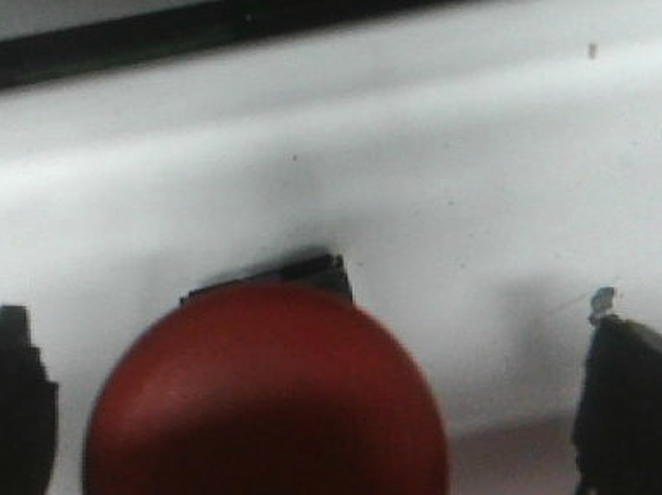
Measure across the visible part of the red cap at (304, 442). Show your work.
Physical size: about 3.9 cm
Edge pixels: (85, 442), (446, 442)
Apparent size = 446 - 85 = 361 px
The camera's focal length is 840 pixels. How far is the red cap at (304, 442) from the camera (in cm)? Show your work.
Depth = focal length * physical size / apparent size = 840 * 3.9 / 361 = 9.1 cm
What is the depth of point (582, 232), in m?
0.166
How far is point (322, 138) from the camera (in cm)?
16.9
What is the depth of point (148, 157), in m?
0.168
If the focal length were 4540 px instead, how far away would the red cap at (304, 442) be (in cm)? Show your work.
Depth = focal length * physical size / apparent size = 4540 * 3.9 / 361 = 49.0 cm
